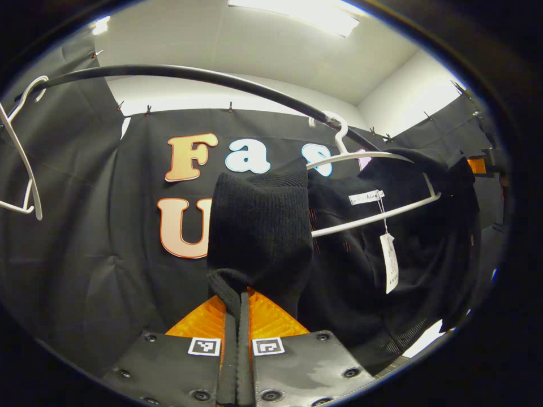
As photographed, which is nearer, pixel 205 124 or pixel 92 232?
pixel 92 232

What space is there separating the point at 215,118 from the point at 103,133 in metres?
0.667

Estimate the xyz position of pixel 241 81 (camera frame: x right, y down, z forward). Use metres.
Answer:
(-0.028, -0.176, 0.177)

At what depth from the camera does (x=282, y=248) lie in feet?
0.419

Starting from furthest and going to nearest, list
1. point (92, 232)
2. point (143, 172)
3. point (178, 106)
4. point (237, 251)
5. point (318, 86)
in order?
point (318, 86) → point (178, 106) → point (143, 172) → point (92, 232) → point (237, 251)

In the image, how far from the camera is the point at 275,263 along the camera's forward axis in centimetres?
12.4

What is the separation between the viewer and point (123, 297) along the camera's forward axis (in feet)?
1.748

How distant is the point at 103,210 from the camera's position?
1.864 feet

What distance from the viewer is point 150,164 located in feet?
2.515

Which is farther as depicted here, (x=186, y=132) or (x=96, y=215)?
(x=186, y=132)

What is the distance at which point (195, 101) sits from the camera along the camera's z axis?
1042 millimetres

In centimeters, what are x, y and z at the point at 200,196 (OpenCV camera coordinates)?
(-31.9, -3.7, 77.2)

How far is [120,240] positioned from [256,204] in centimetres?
86.8

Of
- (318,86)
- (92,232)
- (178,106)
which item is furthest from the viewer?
(318,86)

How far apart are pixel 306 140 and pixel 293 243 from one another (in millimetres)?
1020

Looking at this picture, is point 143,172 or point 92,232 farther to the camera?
point 143,172

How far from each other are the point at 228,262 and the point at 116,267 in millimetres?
863

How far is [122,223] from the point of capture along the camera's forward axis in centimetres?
64.1

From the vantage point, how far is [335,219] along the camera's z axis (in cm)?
19.9

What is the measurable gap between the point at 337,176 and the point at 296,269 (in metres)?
0.913

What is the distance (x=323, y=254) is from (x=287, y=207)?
0.328 ft

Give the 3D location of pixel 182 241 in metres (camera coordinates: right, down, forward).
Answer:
(-0.386, 0.195, 0.713)

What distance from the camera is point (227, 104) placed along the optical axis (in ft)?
3.652
